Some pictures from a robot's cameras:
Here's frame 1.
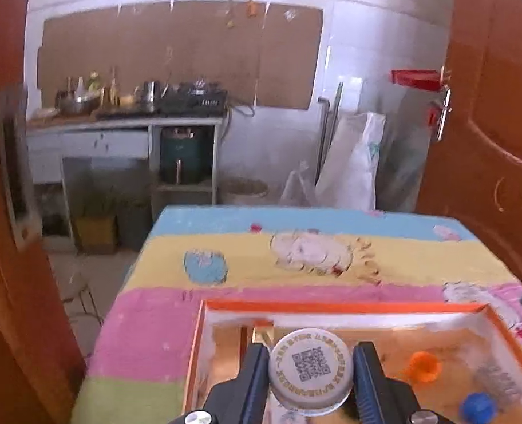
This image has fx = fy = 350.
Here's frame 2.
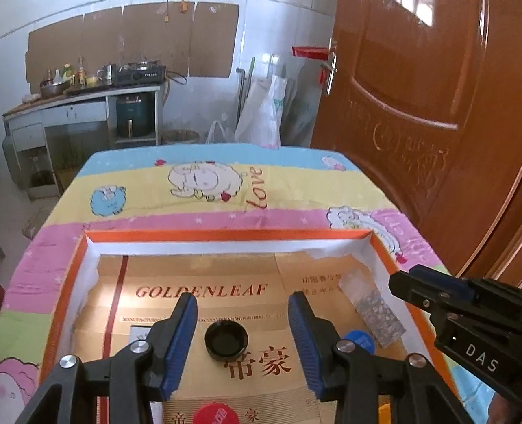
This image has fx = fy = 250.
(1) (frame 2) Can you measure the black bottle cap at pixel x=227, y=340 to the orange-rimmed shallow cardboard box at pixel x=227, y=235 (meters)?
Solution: 0.10 metres.
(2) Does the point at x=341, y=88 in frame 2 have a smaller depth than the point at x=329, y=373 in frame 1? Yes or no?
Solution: No.
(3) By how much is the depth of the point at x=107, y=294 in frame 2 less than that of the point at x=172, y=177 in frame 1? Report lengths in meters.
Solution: 1.62 metres.
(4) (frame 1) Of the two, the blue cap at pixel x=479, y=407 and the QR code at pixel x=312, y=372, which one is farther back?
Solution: The blue cap.
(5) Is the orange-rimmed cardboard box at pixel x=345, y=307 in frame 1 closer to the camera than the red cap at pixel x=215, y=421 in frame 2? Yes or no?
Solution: No.
